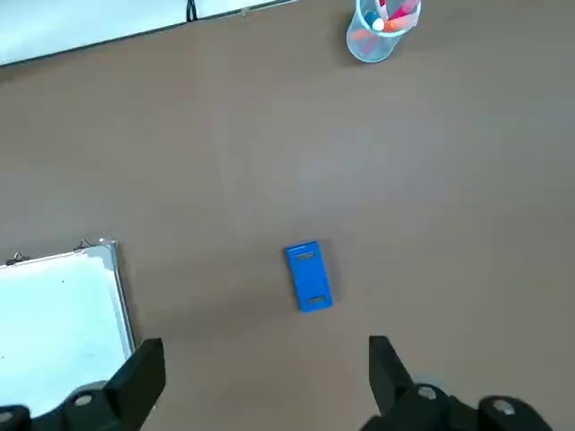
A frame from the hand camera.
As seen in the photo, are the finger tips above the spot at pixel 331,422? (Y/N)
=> Y.
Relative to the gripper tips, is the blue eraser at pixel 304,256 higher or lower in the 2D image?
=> In the 2D image, the blue eraser at pixel 304,256 appears higher than the gripper tips.
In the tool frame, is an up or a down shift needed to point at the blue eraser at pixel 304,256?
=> Go down.
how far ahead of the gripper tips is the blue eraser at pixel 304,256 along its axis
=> 0.394 meters ahead.
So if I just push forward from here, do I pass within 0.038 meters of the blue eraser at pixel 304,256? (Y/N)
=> N
